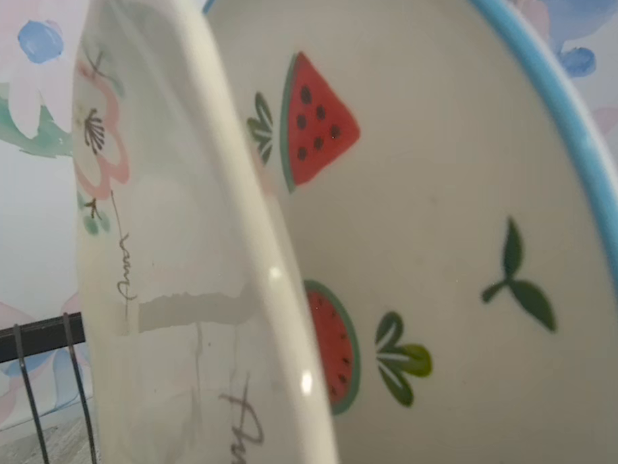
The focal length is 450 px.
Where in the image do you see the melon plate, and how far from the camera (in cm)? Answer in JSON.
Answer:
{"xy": [455, 234], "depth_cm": 9.1}

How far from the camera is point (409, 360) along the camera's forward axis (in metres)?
0.108

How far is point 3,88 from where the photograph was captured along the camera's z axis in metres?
0.332

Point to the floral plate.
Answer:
(174,304)

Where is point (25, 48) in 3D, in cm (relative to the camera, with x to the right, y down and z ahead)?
(-21.2, -12.6, 33.2)

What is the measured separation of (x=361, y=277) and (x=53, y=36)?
337 millimetres

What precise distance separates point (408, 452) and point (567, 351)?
0.178 ft

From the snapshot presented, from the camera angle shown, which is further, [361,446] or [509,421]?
[361,446]

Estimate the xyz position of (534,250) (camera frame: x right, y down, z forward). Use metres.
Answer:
(0.034, 0.003, 0.074)

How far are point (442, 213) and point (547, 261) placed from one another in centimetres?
2.5

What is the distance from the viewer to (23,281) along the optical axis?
39.0cm

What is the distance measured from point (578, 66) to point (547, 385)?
0.549 metres

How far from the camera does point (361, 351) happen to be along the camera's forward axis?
123 millimetres

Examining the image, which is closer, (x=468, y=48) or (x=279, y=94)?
(x=468, y=48)

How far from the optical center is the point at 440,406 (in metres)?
0.100

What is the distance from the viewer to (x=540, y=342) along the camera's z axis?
2.95 inches

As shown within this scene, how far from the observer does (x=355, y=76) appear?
111 mm

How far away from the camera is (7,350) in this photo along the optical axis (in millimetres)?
196

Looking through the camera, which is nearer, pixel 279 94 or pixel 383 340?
pixel 383 340
